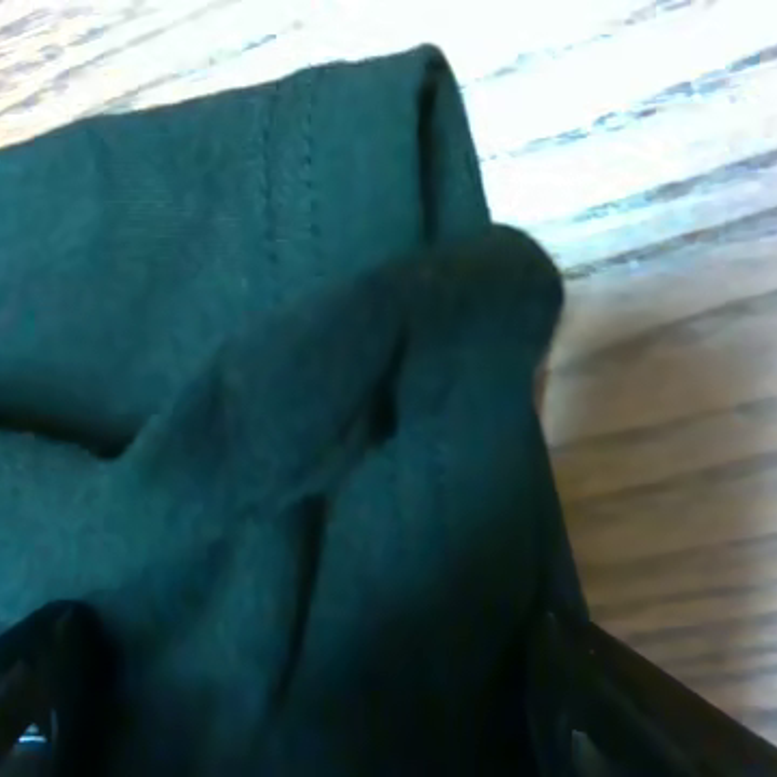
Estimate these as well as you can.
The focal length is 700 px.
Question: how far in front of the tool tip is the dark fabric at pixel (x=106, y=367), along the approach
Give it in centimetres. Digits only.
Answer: 3.1

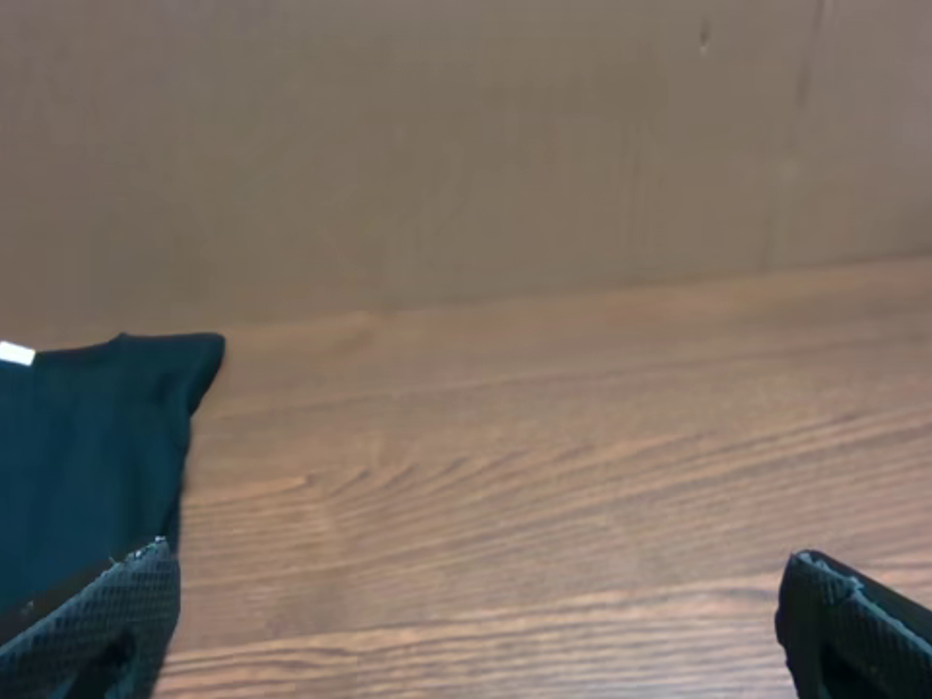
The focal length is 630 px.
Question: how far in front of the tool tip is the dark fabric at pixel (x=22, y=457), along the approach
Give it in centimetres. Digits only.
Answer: 23.6

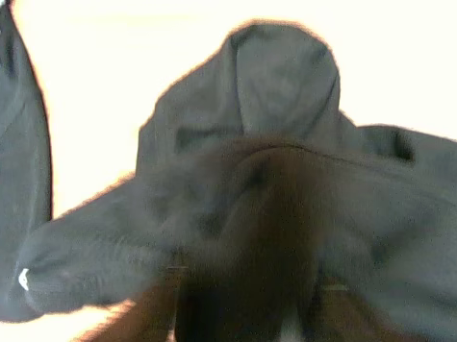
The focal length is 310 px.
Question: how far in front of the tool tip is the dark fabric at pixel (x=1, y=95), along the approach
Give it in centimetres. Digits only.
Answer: 18.5

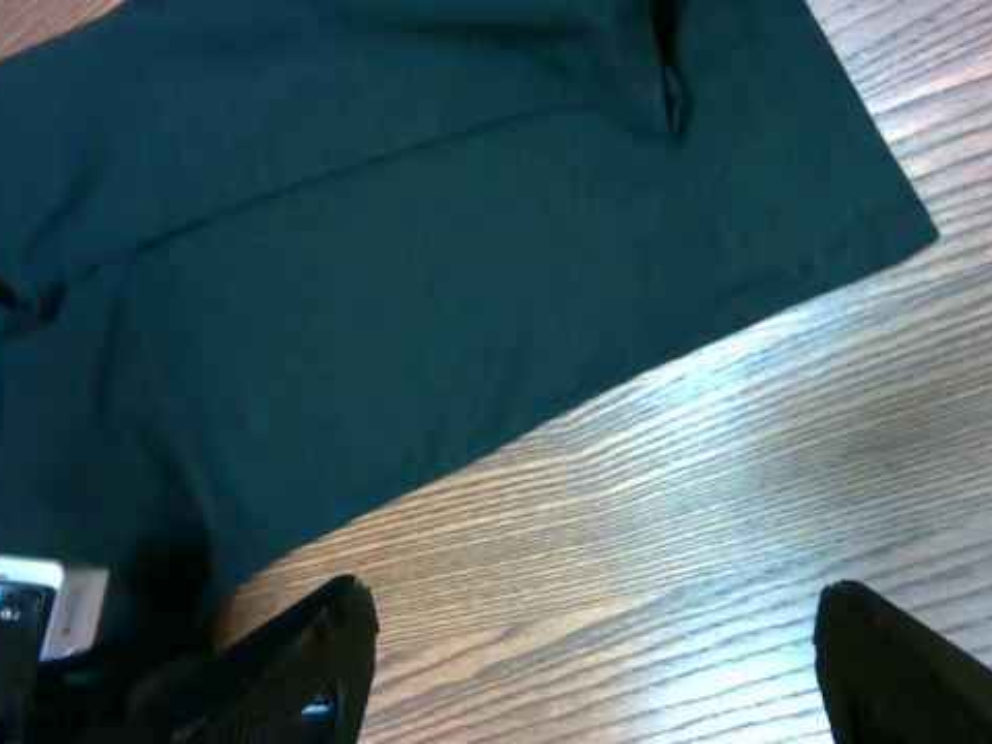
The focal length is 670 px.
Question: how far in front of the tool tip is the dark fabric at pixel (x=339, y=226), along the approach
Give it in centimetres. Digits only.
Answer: 25.9

